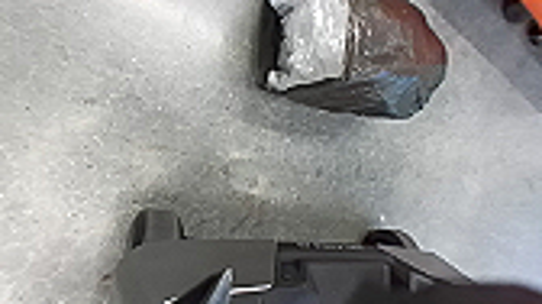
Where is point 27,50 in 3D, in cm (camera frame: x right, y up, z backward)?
(-37.5, 15.7, -45.0)

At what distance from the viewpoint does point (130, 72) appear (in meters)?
0.52

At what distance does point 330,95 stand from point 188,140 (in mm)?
283

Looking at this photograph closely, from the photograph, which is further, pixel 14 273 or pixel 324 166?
pixel 324 166

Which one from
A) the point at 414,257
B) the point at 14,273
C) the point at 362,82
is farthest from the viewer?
the point at 414,257

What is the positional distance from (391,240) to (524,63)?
0.90 metres

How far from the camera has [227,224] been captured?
62.1 cm

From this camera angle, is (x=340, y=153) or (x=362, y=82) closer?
(x=362, y=82)

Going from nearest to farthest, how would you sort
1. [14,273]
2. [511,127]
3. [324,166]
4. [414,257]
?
[14,273], [414,257], [324,166], [511,127]

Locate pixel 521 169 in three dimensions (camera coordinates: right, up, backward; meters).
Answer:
(0.999, -0.071, -1.167)

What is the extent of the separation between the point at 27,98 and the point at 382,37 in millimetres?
551

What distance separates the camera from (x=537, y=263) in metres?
1.34

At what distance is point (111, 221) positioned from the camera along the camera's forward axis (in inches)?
21.11

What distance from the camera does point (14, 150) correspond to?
46.0 centimetres

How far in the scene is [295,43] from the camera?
1.565ft

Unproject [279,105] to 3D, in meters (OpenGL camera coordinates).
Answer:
(0.018, 0.104, -0.645)

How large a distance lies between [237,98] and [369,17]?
0.29 m

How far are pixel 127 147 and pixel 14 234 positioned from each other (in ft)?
0.73

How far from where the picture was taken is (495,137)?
41.67 inches

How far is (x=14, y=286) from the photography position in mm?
492

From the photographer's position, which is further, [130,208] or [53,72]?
[130,208]

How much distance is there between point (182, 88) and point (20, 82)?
0.24 metres

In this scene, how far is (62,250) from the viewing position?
1.684ft
